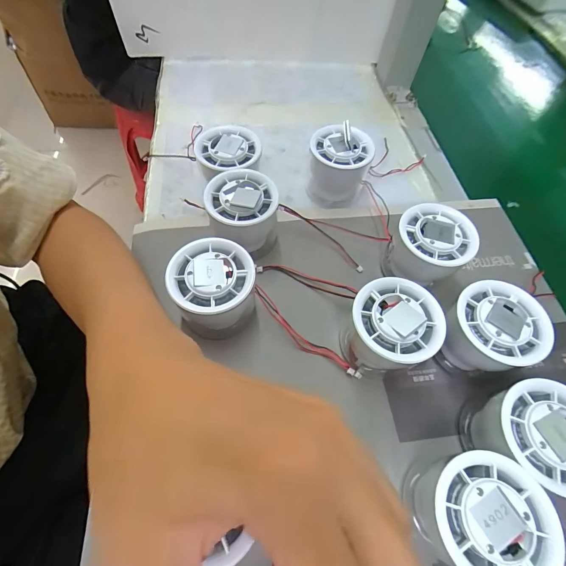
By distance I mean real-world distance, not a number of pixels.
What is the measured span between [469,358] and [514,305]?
0.150ft

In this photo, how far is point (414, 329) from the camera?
193 millimetres

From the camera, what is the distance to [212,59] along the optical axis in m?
0.419

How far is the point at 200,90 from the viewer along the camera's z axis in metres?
0.401

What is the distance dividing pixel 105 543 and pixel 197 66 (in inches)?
19.60

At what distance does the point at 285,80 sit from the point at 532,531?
1.641 feet

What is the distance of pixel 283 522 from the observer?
7.5 cm

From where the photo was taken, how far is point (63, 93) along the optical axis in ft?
4.384

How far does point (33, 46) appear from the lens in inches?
47.17

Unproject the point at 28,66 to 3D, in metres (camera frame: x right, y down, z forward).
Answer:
(-1.021, -0.870, 1.265)

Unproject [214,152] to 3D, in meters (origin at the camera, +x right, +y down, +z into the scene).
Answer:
(-0.058, -0.111, 0.268)

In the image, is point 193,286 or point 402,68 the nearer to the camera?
point 193,286

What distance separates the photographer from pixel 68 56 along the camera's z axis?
3.967ft

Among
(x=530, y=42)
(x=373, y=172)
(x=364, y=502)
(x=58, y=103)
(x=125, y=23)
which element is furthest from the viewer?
(x=58, y=103)

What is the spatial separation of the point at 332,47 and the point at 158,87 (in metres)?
0.246

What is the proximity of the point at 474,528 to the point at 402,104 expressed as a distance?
0.458 m

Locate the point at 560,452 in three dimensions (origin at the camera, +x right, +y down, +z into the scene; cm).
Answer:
(14.4, 8.8, 16.4)

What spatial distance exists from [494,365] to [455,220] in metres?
0.108

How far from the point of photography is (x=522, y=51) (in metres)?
0.630

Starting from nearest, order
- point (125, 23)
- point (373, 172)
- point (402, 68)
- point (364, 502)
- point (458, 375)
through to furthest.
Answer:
1. point (364, 502)
2. point (458, 375)
3. point (373, 172)
4. point (125, 23)
5. point (402, 68)

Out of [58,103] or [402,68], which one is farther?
[58,103]

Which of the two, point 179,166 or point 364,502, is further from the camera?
point 179,166

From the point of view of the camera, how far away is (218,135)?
0.915 ft
